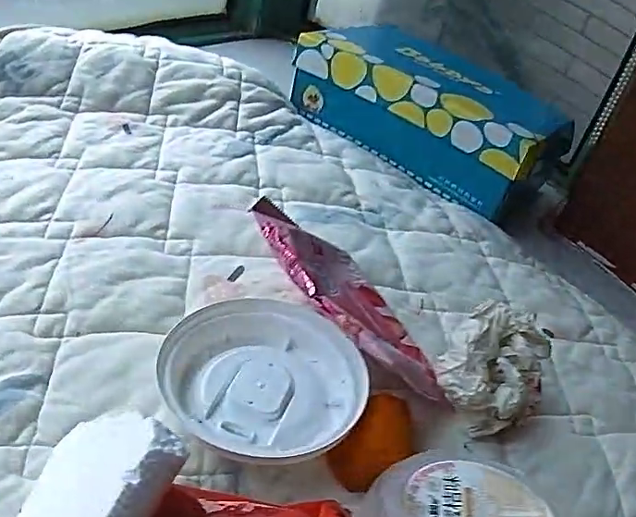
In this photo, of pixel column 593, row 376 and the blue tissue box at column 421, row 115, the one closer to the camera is pixel column 593, row 376.
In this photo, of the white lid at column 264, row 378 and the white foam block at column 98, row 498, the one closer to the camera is the white foam block.
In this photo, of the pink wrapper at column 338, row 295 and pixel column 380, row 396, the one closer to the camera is pixel column 380, row 396.
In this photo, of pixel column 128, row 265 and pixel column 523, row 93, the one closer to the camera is pixel column 128, row 265.
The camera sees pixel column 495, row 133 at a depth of 41.3 cm.
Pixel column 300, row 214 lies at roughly 38.4 cm from the camera.
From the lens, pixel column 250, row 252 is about 34.3 cm away.
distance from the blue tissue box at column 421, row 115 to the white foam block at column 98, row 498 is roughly 37.6 cm
